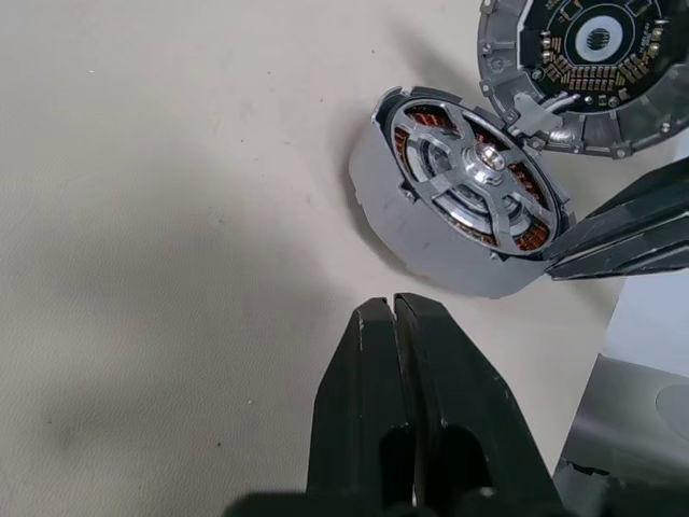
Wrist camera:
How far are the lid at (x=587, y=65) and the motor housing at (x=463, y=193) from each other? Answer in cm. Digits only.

6.8

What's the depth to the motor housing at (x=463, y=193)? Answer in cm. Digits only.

14.6

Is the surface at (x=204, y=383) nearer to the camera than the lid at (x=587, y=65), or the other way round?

surface at (x=204, y=383)

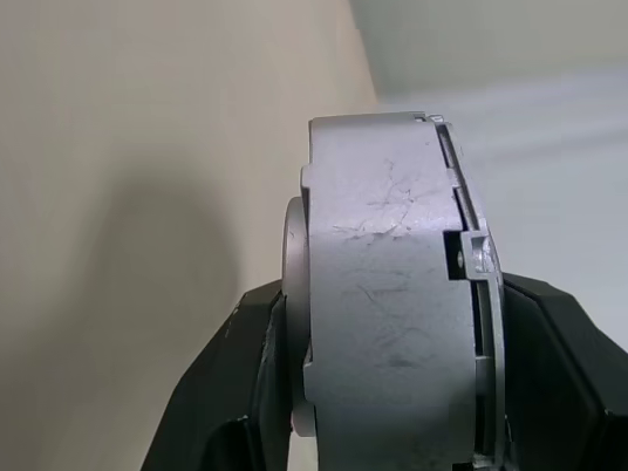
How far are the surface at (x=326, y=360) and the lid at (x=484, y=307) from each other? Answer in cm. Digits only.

2.8

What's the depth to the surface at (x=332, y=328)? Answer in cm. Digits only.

7.6

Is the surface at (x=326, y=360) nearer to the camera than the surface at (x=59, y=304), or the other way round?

surface at (x=326, y=360)

